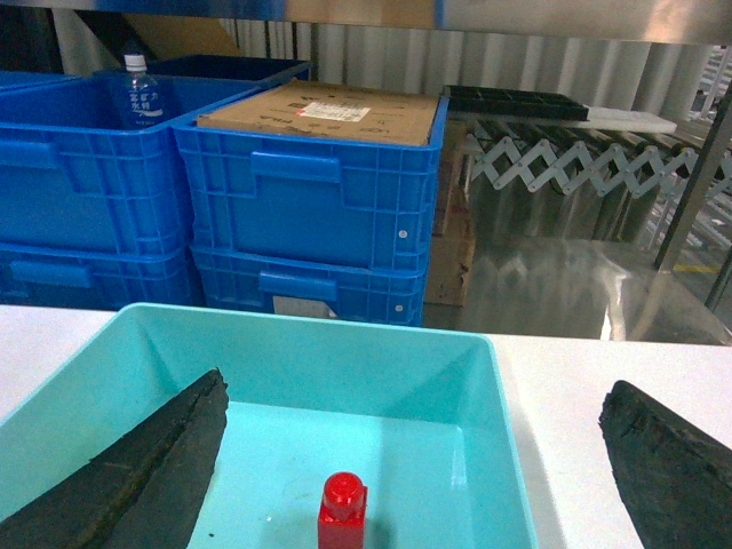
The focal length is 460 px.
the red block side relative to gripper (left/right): left
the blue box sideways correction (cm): right 6.3
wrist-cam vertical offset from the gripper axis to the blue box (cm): down 22.6
